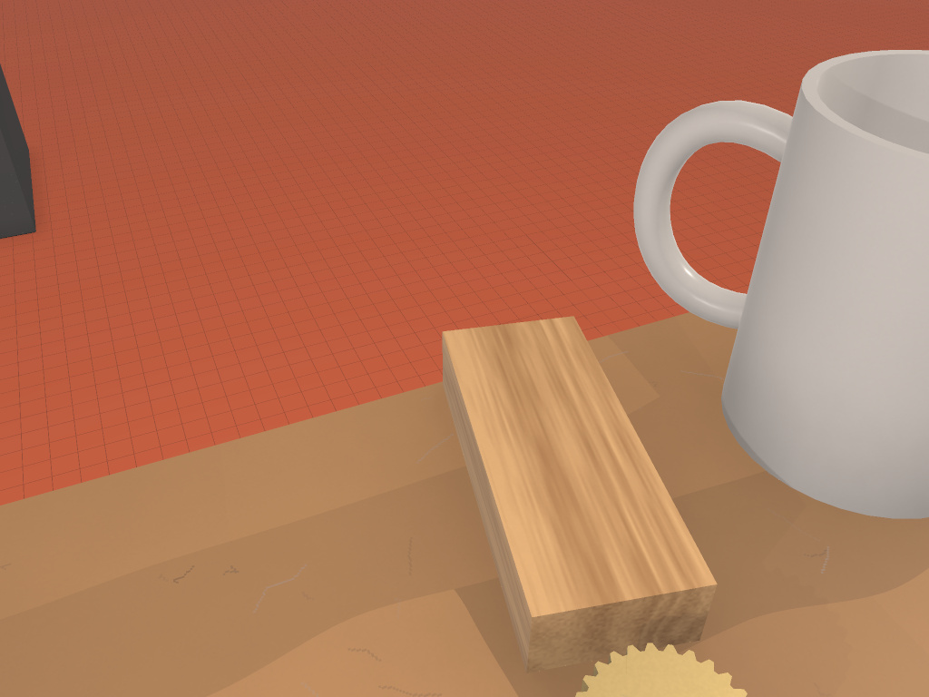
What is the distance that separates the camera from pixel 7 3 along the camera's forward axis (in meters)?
3.66

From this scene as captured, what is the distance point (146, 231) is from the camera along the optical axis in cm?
210.2

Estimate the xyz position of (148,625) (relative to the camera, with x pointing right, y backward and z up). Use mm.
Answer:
(-66, -176, -58)

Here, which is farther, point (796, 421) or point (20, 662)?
point (796, 421)

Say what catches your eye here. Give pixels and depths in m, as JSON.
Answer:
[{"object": "mug", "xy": [822, 280], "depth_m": 0.179}]

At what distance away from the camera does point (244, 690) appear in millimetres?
164

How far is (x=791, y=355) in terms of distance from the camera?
0.632 feet

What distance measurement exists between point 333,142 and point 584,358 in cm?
243.6

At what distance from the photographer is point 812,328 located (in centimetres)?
18.5

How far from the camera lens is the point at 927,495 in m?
0.20

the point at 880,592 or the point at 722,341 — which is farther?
the point at 722,341

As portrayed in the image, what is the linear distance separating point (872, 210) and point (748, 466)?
0.08 metres

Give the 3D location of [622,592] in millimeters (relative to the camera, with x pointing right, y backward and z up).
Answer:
(30, -161, -47)

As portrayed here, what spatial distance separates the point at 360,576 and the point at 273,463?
43mm

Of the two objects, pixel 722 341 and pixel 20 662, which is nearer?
pixel 20 662

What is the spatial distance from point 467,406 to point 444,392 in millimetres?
34

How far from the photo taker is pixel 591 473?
185mm

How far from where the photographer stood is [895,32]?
11.266 feet
